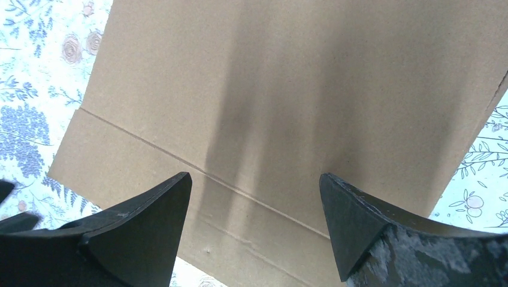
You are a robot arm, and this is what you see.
Where does the box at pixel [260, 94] sit laterally compared with the fingertips? (in metres)
right: 0.003

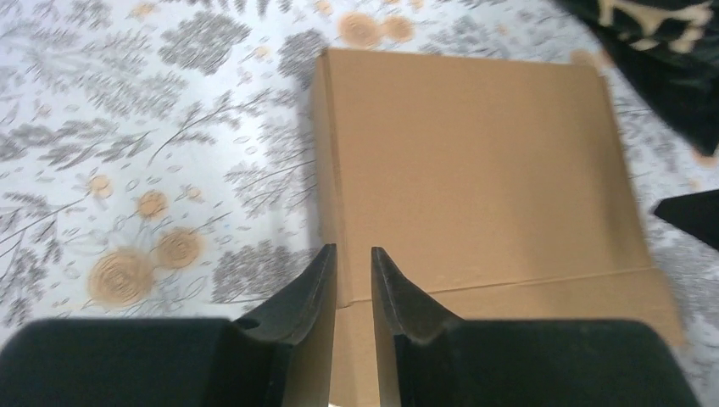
Where does the box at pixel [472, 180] sit laterally compared with the fingertips? (in metres)
right: 0.083

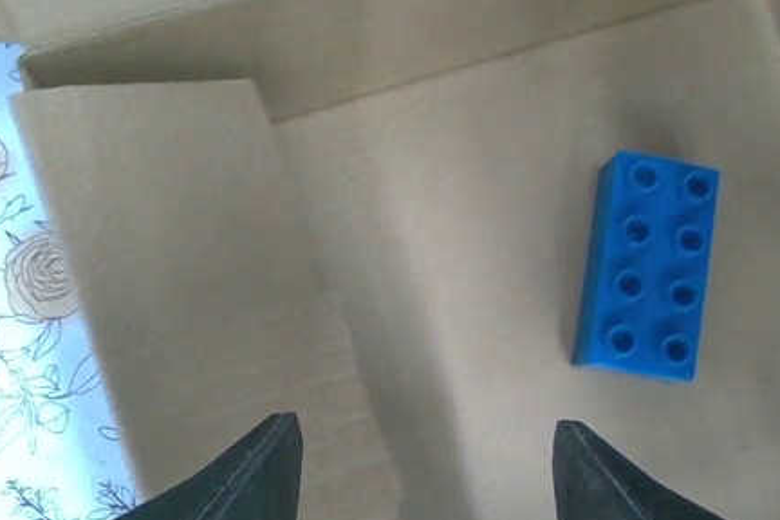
Where does the box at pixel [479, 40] sit laterally compared with the fingertips? (in metres)
right: 0.013

